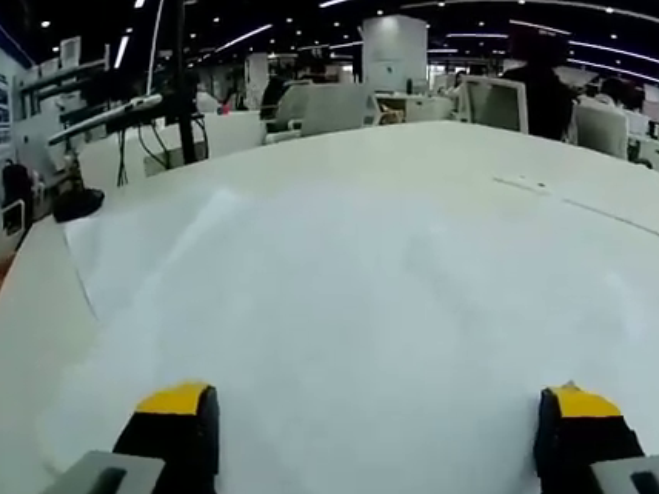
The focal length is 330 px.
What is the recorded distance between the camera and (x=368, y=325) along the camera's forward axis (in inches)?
6.10

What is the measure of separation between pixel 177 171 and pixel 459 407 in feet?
1.788

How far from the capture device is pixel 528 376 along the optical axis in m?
0.111

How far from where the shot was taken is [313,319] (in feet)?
0.533

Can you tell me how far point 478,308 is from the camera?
15.6 centimetres

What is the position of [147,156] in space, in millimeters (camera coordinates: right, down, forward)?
(-990, -473, 1489)

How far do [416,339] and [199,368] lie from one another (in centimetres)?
10.2

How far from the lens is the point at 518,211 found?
0.878 ft

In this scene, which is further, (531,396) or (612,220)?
(612,220)

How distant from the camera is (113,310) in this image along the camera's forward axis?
177 mm

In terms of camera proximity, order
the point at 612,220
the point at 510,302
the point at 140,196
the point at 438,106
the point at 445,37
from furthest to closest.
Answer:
the point at 445,37, the point at 438,106, the point at 140,196, the point at 612,220, the point at 510,302

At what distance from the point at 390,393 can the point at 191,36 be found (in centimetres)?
664.7

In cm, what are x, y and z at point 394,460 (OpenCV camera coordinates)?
(1.9, 7.2, 9.1)

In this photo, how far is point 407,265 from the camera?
0.200m

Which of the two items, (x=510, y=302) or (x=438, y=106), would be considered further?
(x=438, y=106)

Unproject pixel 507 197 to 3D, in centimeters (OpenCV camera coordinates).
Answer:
(18.6, -5.3, 30.3)

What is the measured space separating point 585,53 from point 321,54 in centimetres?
452.6

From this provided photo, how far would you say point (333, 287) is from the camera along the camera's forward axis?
7.30 inches

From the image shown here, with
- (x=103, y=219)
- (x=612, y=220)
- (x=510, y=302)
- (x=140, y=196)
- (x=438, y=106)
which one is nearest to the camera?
(x=510, y=302)

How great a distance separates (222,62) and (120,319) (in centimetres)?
601.7

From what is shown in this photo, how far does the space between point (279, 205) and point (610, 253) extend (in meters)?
0.303

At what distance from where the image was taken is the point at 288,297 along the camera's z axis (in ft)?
0.591

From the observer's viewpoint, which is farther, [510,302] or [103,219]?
[103,219]
